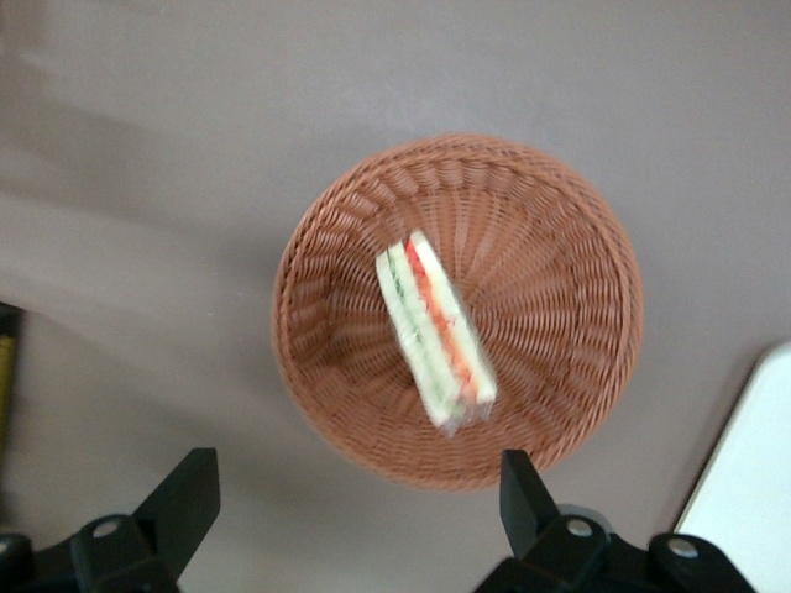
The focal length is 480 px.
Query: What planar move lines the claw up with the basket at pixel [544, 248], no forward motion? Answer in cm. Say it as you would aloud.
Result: Fourteen centimetres to the right, six centimetres up.
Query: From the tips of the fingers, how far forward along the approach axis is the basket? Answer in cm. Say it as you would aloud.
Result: Twenty-five centimetres.
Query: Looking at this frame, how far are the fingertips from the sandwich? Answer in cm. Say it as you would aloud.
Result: Eighteen centimetres.
